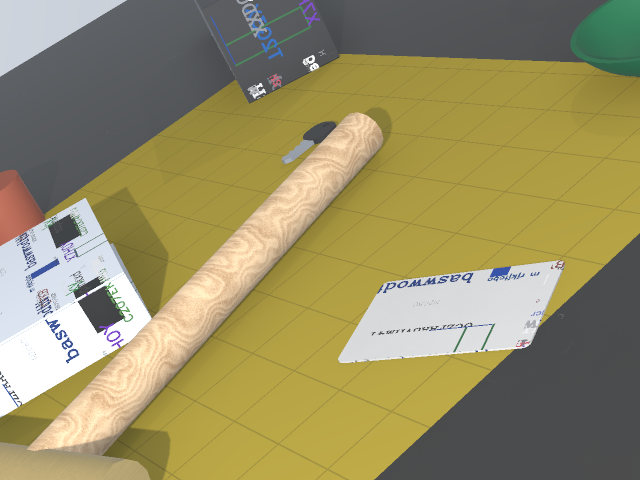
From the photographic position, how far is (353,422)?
468 millimetres

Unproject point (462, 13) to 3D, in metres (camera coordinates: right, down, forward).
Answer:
(0.091, -0.145, 0.797)

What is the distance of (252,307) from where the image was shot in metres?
0.581

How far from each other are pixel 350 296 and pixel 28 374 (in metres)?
0.164

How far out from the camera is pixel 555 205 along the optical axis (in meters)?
0.539

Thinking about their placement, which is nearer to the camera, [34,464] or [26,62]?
[34,464]

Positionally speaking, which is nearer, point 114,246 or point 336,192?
point 336,192

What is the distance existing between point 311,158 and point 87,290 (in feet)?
0.429

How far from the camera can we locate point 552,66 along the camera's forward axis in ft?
2.182

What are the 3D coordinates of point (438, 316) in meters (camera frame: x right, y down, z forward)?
(0.048, 0.031, 0.503)

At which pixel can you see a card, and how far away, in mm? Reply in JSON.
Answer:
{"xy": [455, 313], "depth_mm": 499}

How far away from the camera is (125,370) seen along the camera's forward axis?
530mm

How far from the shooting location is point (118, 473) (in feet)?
1.529

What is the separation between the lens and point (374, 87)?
0.752m

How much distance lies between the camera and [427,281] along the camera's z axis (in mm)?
530

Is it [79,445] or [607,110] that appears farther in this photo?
[607,110]

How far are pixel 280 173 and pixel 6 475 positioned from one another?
0.265m

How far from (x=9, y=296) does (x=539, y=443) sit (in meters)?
0.319
